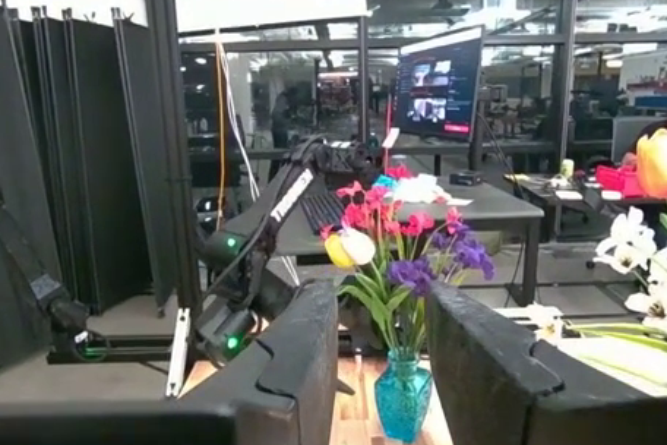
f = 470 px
(1) What's the grasp width for the blue vase? Round it. Reply in plain English.
Solution: A grasp on the blue vase requires a jaw opening of about 3 inches.
(2) Between the monitor seen at (439, 62) and the blue vase, which is further from where the shot was taken? Reply in plain English.
Solution: Between the blue vase and the monitor seen at (439, 62), the object deeper in the scene is the monitor.
